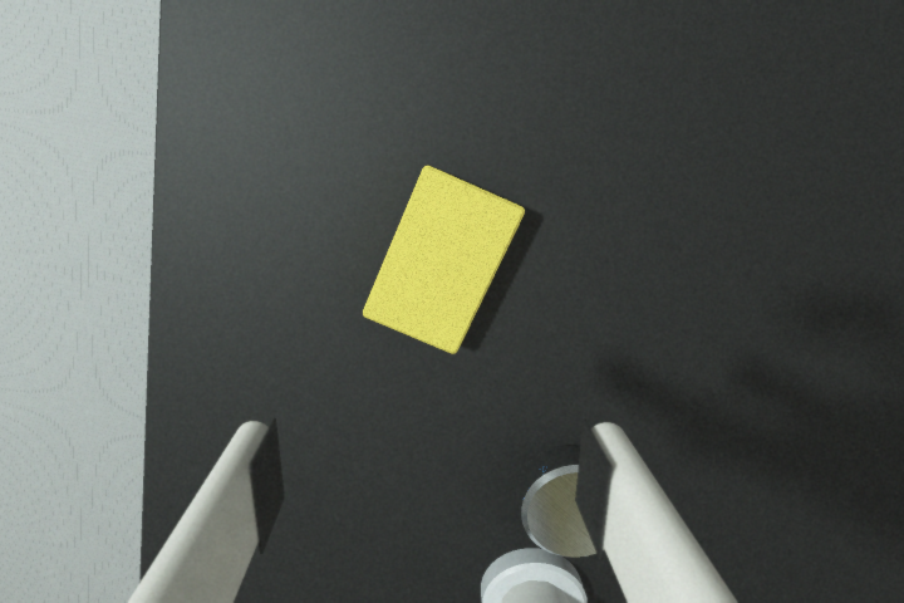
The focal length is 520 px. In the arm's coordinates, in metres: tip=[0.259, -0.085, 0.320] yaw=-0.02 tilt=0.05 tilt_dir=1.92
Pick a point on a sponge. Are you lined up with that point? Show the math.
Sponge: pixel (442, 259)
Where the gripper would land: (432, 267)
Gap right in the image ≈ 0.007 m
Gap up in the image ≈ 0.005 m
Image right, in the arm's axes = (cos(yaw), sin(yaw)) = (cos(-0.02), sin(-0.02)) = (1.000, -0.020)
Image up, in the arm's axes = (-sin(yaw), cos(yaw)) = (0.020, 1.000)
Move = gap right × image right + gap up × image up = 0.007 × (1.000, -0.020) + 0.005 × (0.020, 1.000) = (0.007, 0.005) m
Target = tip + move = (0.259, -0.085) + (0.007, 0.005) = (0.266, -0.080) m
Distance to move = √(0.007² + 0.005²) = 0.009 m
Lined up (within 0.02 m)? 0.009 < 0.02, so yes
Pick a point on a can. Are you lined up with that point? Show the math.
Can: pixel (554, 503)
Where the gripper would land: (432, 267)
Gap right in the image ≈ 0.094 m
Gap up in the image ≈ -0.186 m
Image right, in the arm's axes = (cos(yaw), sin(yaw)) = (cos(-0.02), sin(-0.02)) = (1.000, -0.020)
Image up, in the arm's axes = (-sin(yaw), cos(yaw)) = (0.020, 1.000)
Move = gap right × image right + gap up × image up = 0.094 × (1.000, -0.020) + (-0.186) × (0.020, 1.000) = (0.090, -0.188) m
Target = tip + move = (0.259, -0.085) + (0.090, -0.188) = (0.349, -0.273) m
Distance to move = √(0.090² + (-0.188)²) = 0.208 m
Lined up (within 0.02 m)? 0.208 ≥ 0.02, so no
